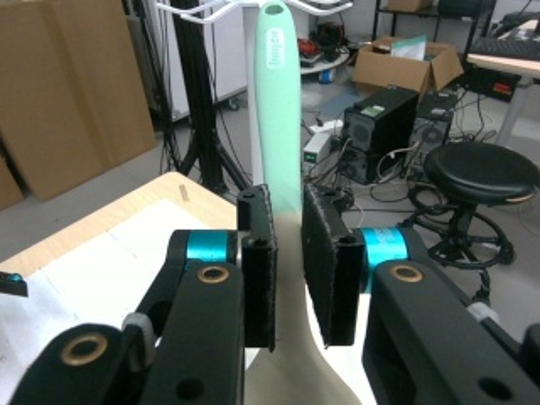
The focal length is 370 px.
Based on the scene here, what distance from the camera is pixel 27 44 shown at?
4.980 ft

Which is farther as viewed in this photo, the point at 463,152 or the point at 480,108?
the point at 480,108

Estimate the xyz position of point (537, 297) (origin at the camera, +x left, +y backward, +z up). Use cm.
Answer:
(-88.5, -126.7, -31.7)

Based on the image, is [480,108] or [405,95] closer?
[405,95]

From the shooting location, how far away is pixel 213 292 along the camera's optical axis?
0.063m

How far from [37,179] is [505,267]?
6.853 feet

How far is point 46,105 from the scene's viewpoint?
166.9cm

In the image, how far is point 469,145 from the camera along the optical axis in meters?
1.188

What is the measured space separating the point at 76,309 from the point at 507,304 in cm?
129.4

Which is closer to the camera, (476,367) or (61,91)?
(476,367)

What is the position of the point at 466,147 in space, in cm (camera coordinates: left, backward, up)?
(-61.0, -117.7, 17.1)

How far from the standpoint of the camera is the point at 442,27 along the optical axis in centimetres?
279.0

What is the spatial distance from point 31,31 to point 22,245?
94.5 cm

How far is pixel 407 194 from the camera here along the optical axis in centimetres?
170.2

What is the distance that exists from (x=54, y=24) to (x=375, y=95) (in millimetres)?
1500

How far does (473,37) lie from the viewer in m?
2.535

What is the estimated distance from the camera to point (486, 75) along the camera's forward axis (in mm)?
2463

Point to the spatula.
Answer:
(279, 102)
